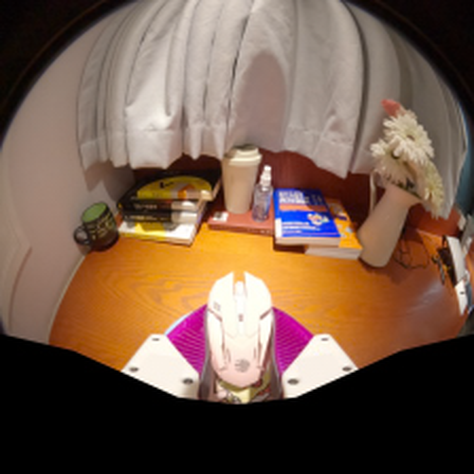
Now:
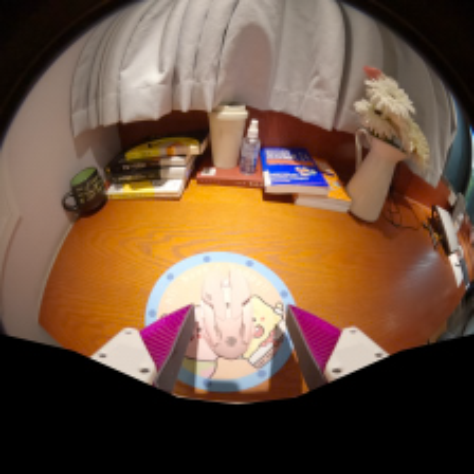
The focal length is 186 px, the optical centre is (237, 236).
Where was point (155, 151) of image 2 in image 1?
[167, 193]
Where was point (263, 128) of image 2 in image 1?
[276, 169]
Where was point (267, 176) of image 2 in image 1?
[279, 225]
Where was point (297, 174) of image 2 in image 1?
[309, 223]
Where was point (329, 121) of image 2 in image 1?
[344, 168]
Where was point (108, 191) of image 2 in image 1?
[121, 228]
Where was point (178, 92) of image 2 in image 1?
[188, 136]
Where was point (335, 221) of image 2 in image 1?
[344, 271]
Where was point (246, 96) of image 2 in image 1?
[259, 137]
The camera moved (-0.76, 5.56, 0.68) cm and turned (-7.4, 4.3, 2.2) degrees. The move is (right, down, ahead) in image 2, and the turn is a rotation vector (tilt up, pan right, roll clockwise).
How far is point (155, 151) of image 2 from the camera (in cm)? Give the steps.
Match in image 1: (167, 193)
Lens distortion: too large to triangulate
Estimated depth ~ 37.8 cm
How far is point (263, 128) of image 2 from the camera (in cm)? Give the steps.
Match in image 1: (276, 169)
Lens distortion: too large to triangulate
Estimated depth ~ 47.0 cm
